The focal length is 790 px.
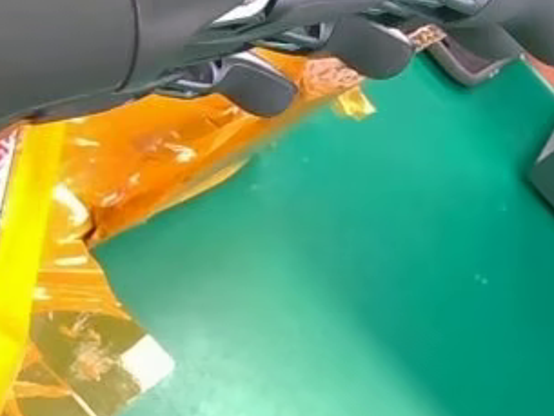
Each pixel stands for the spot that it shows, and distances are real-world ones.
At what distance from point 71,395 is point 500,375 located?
0.209m

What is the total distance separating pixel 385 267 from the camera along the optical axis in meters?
0.344

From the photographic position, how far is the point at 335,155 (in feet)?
1.191

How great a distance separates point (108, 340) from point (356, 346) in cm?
10.7

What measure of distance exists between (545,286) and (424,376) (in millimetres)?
131

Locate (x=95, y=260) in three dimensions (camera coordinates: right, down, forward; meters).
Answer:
(-0.058, 0.017, 0.254)

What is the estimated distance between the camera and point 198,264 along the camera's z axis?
28.0 centimetres

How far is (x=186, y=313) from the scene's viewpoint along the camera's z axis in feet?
0.869

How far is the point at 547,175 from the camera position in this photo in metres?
0.453

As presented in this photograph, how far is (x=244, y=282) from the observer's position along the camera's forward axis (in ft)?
0.947

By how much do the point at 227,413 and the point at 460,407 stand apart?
0.120 meters

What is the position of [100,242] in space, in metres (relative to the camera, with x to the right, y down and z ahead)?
(-0.057, 0.012, 0.257)

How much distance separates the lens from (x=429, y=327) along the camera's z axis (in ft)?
1.118

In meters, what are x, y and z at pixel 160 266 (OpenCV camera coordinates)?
(-0.040, 0.020, 0.269)

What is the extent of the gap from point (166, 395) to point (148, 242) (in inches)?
2.18

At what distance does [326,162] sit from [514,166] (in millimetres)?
161

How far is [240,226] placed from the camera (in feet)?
0.994

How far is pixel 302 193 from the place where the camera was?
335 mm
